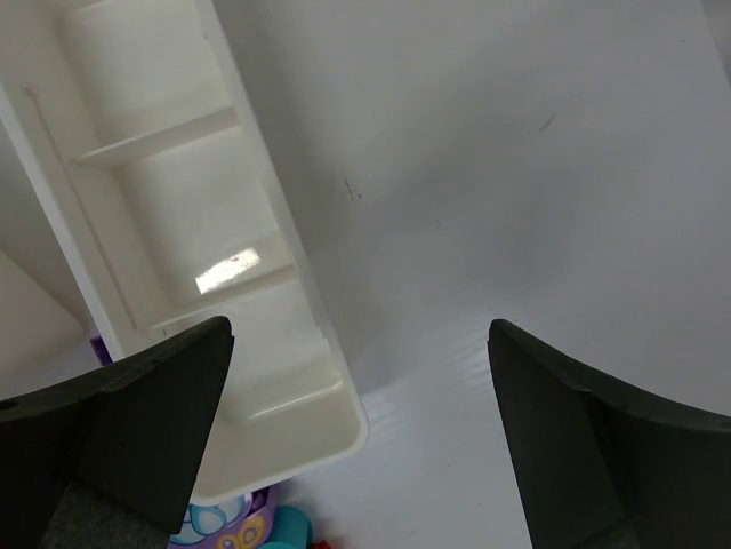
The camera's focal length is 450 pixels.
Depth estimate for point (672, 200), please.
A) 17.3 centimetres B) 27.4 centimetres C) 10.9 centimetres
B
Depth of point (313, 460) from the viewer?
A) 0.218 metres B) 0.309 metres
A
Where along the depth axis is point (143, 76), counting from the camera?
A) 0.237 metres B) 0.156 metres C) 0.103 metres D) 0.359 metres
A
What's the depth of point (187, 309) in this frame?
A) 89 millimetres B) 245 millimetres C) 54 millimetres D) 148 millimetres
B
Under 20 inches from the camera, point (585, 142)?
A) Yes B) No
A
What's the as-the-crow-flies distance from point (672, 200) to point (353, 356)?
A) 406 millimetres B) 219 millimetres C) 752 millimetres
B
